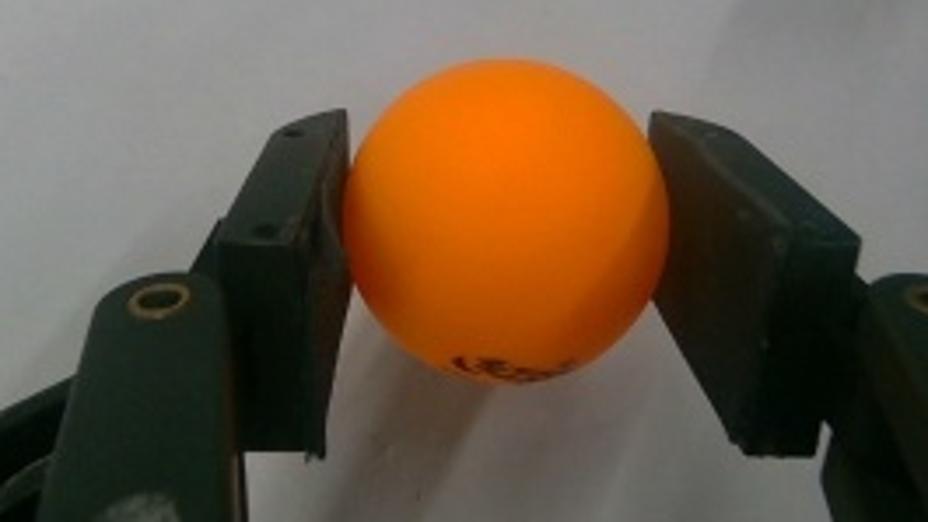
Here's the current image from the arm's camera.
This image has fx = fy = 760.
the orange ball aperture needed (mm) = 37
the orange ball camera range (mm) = 79
